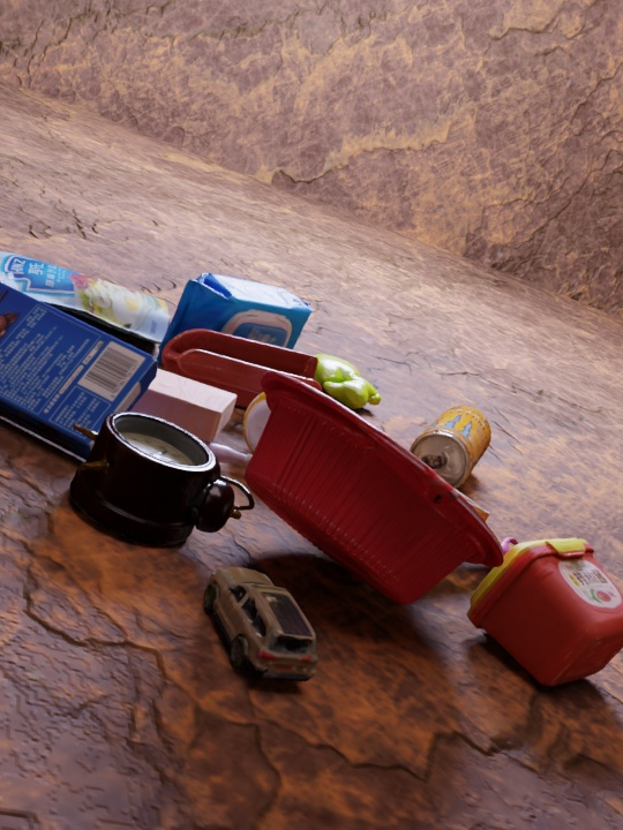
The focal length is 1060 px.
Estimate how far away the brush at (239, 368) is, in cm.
94.6
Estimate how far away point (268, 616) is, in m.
0.564
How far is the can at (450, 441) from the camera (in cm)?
100.3
